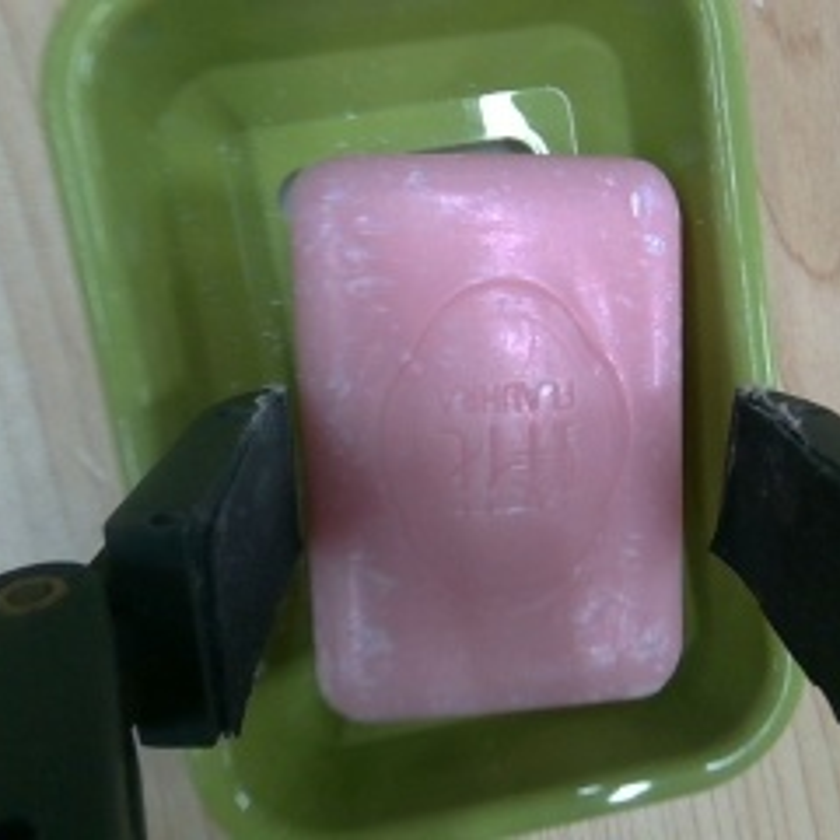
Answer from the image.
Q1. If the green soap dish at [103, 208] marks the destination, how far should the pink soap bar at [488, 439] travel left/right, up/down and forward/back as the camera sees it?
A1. 4.8cm to the left, 2.9cm up and 0.7cm forward.

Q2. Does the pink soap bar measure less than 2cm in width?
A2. Nope.

